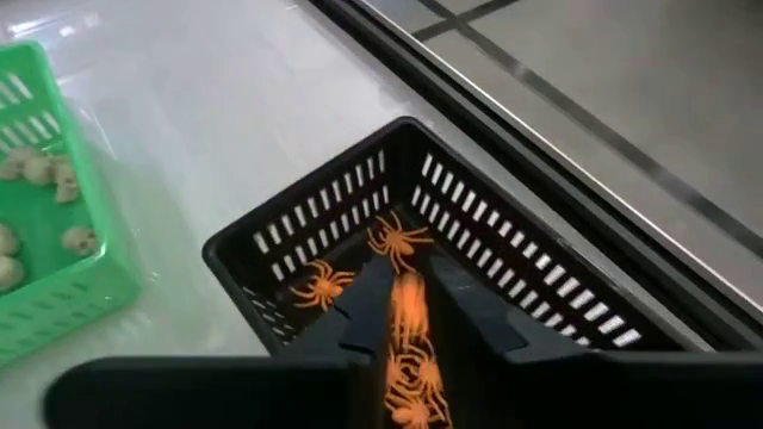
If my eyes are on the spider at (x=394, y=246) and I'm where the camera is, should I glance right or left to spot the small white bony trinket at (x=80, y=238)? left
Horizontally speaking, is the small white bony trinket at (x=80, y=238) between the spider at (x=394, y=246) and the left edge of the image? yes
